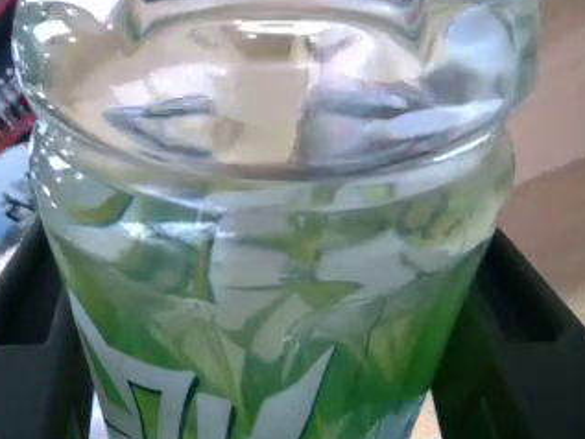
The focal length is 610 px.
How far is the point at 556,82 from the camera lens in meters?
0.422

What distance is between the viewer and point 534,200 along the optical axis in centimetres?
46.5

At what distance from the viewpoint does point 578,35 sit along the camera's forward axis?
40.1 cm

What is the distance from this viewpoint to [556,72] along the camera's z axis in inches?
16.47

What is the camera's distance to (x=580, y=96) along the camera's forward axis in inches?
16.63
